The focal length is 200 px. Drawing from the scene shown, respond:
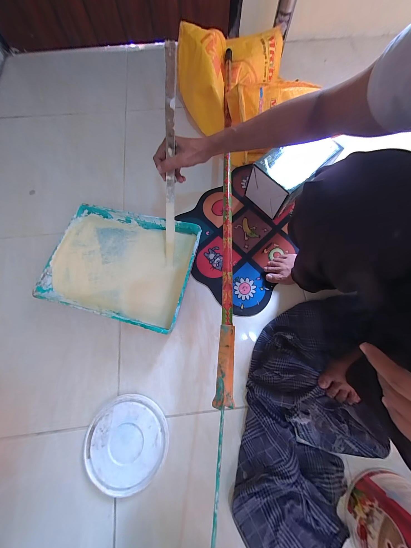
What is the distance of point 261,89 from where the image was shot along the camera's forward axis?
48.9 centimetres

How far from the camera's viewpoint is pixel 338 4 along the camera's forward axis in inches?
31.12

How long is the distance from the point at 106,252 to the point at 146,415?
41.5 centimetres

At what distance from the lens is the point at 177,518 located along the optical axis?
0.419m

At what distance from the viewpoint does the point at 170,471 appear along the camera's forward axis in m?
0.434

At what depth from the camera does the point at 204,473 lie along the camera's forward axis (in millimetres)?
432

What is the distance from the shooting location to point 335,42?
0.893 meters

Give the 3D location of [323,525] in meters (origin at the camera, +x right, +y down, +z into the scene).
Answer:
(0.228, 0.481, 0.393)

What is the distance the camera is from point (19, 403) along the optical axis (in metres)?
0.477

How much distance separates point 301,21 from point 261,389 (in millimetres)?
1351

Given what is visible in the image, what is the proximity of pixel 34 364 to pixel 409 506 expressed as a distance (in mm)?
803

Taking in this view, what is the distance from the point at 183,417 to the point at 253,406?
0.530 feet

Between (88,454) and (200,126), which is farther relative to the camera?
(200,126)

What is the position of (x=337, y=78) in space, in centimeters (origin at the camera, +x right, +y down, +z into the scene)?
(67.0, -99.5, 97.0)

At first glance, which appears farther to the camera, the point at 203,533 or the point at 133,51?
the point at 133,51

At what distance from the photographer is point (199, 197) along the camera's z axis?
625 millimetres

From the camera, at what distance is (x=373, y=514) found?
36.8 cm

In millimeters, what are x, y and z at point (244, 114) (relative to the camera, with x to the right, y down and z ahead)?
(105, -423, 512)

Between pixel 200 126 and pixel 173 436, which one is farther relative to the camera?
pixel 200 126

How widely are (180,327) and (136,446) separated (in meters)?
0.261

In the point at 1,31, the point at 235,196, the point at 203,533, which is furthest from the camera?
the point at 1,31

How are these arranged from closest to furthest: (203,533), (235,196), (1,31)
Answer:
(203,533), (235,196), (1,31)

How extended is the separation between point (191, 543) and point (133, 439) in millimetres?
218
